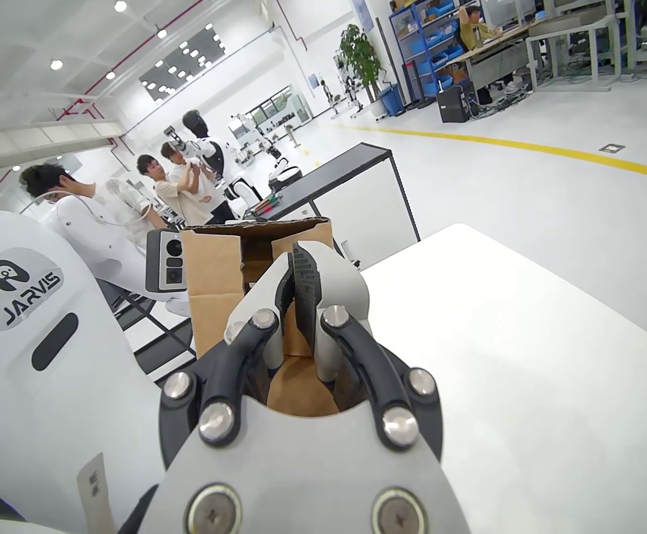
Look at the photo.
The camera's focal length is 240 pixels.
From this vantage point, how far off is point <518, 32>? around 2.538 m
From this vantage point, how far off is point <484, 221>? around 1.655 m
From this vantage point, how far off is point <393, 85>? around 4.433 m
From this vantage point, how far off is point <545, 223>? around 1.386 m
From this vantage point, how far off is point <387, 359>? around 0.069 m
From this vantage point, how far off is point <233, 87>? around 5.290 m
